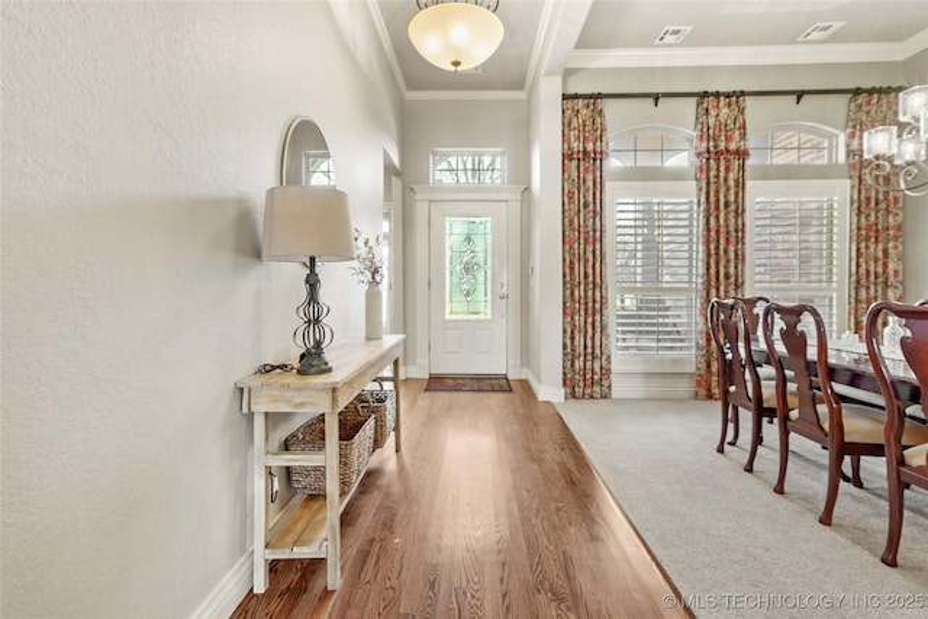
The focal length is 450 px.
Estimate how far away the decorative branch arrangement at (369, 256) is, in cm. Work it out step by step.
Edges: (364, 233), (364, 284)
Physical span ≈ 35.0 cm
Apparent span = 284 − 233 = 51 px
Distance = focal length × physical span ÷ apparent span = 450 × 35.0 ÷ 51 = 308.8 cm
